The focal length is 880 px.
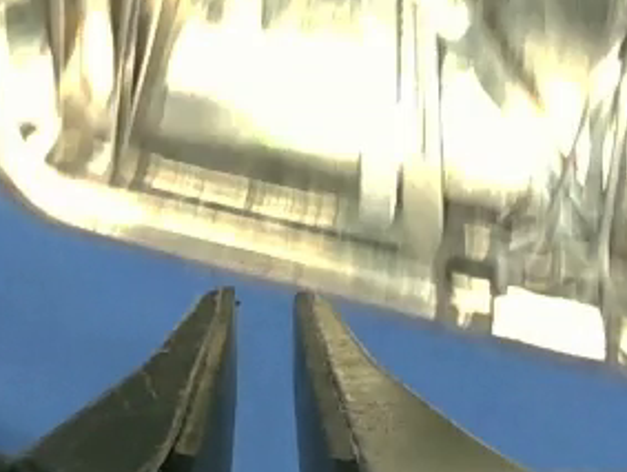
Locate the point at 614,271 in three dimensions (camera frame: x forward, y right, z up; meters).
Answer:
(0.234, 0.079, -0.009)

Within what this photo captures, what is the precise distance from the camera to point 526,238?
0.239 meters

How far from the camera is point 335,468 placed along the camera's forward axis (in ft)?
0.246

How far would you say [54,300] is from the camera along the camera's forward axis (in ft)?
1.032

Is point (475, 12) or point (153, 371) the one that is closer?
point (153, 371)

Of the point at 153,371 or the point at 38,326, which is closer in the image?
the point at 153,371

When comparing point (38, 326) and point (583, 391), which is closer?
point (583, 391)

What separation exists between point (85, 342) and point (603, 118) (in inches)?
7.75

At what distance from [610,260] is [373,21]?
8.9 cm

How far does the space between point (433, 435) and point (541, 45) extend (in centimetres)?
15.5

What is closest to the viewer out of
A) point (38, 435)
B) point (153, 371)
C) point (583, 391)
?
point (153, 371)

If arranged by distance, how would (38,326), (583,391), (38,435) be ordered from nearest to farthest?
(583,391) → (38,326) → (38,435)

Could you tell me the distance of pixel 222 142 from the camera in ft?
0.852

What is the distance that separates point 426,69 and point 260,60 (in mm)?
47

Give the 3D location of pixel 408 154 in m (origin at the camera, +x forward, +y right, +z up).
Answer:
(0.241, 0.026, 0.023)

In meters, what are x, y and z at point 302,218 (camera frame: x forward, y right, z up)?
(0.261, -0.004, 0.005)

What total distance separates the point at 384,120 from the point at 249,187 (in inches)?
1.90

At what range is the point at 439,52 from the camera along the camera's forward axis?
0.741ft

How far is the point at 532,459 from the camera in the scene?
0.895 ft

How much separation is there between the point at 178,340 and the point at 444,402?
17.3 centimetres

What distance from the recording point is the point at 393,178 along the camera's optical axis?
24.5cm

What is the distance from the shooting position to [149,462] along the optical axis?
0.248 feet

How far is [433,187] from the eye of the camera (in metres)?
0.243
